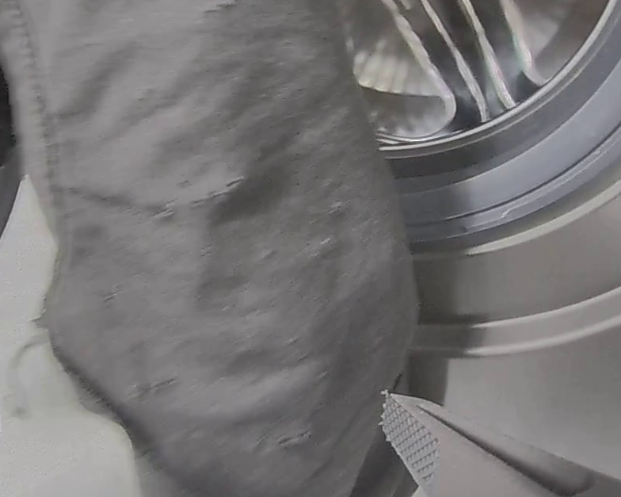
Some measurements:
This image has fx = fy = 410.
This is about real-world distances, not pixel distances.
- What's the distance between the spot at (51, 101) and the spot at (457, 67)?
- About 42.8 centimeters.
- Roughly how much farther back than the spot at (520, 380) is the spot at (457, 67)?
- 19.3 centimeters, approximately.
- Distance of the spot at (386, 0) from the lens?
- Approximately 39.2 centimeters.
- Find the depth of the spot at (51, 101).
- Roughly 7.4 centimeters from the viewpoint.
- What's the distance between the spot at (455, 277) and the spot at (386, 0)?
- About 32.5 centimeters, straight-line.
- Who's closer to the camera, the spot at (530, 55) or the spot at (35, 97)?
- Pretty sure it's the spot at (35, 97).
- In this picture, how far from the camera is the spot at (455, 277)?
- I'd estimate 20.4 centimeters.
